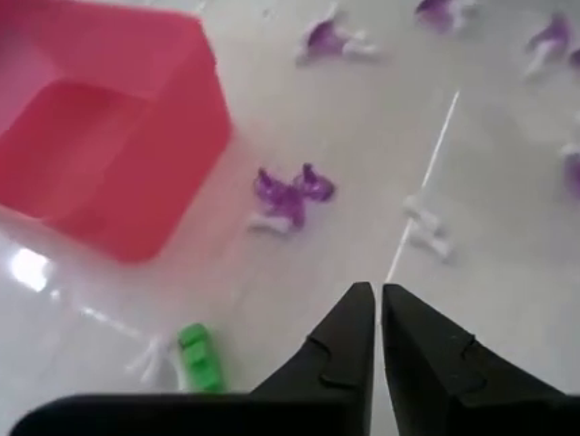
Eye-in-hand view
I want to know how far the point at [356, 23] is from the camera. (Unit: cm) It's 29.8 cm away.
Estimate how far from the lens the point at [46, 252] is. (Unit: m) 0.268 m or so.
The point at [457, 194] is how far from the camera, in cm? Around 21.8 cm.
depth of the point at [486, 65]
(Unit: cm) Depth: 25.3 cm.
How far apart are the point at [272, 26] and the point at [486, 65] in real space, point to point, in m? Approximately 0.151 m.
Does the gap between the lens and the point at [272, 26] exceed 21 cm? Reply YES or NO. YES
